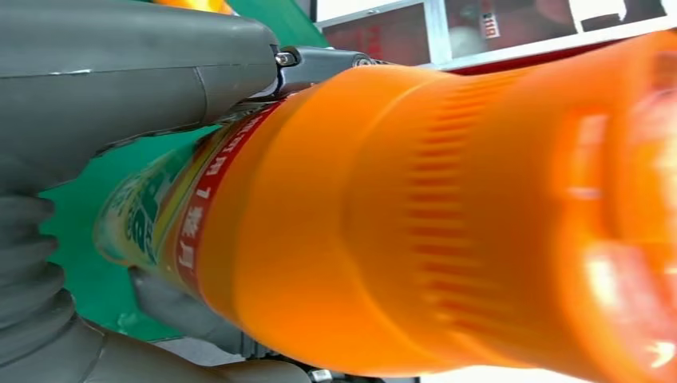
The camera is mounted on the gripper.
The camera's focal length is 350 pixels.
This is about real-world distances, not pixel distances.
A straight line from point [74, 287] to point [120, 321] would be 5.6 cm long.
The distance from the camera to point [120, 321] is 33.6 cm.
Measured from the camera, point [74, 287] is 30.5 cm away.
